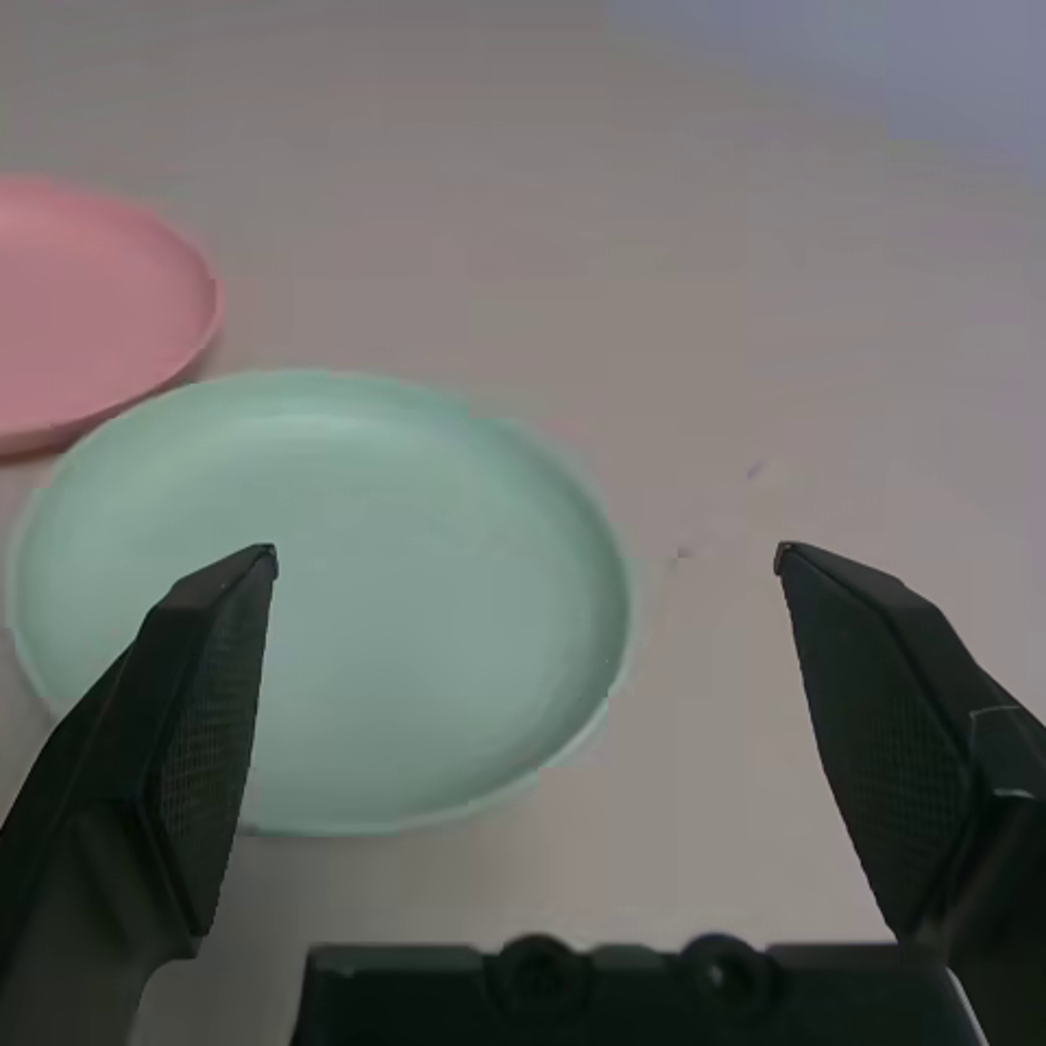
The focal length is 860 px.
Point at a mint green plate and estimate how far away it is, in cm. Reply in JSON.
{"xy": [452, 615], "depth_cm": 26.0}
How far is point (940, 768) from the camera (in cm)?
8.2
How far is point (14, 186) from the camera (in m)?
0.397
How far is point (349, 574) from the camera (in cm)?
27.0
